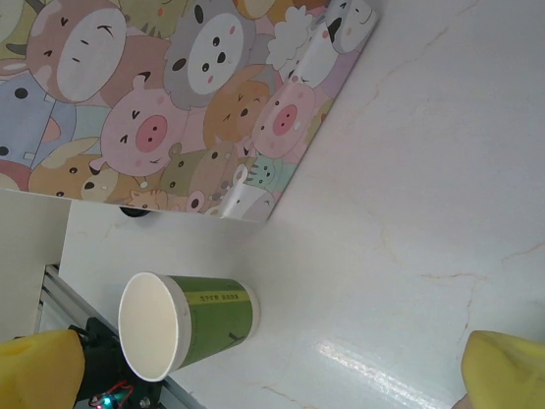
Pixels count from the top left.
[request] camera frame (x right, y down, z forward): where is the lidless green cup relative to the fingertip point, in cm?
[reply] (-6.8, 4.8, 19.7)
